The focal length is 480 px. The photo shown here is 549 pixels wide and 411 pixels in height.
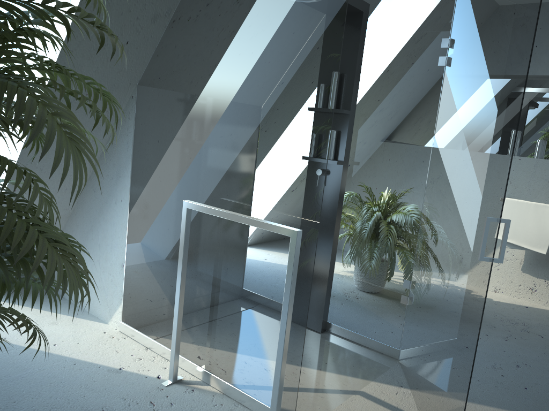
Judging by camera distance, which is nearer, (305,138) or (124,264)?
(305,138)

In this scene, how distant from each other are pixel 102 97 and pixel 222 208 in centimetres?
87

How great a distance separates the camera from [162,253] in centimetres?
241

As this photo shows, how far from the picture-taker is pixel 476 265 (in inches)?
67.8

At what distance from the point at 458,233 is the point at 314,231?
0.62 metres

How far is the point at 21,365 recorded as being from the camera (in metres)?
2.21

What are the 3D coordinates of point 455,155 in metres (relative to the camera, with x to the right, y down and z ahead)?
(0.81, -0.22, 2.12)

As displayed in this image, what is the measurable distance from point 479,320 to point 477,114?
2.68 feet

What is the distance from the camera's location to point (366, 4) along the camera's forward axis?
2681mm

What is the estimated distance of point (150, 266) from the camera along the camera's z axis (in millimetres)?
2474

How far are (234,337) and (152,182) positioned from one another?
89cm

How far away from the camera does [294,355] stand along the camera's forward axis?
1.90 m

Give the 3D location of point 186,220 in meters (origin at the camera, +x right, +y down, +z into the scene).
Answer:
(-0.39, 0.07, 2.09)

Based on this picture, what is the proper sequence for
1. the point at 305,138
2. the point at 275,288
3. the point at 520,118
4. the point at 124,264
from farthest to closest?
1. the point at 520,118
2. the point at 124,264
3. the point at 275,288
4. the point at 305,138

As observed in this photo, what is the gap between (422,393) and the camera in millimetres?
2186

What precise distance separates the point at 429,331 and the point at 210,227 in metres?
1.12

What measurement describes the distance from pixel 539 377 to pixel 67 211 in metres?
2.94

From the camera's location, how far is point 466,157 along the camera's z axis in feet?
6.45

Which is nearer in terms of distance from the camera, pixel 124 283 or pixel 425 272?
pixel 425 272

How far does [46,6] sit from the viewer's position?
1080mm

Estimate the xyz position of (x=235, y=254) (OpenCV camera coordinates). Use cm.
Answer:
(-17, 22, 208)

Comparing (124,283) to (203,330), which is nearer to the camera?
(203,330)

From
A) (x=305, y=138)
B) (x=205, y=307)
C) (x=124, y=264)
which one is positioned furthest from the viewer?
(x=124, y=264)
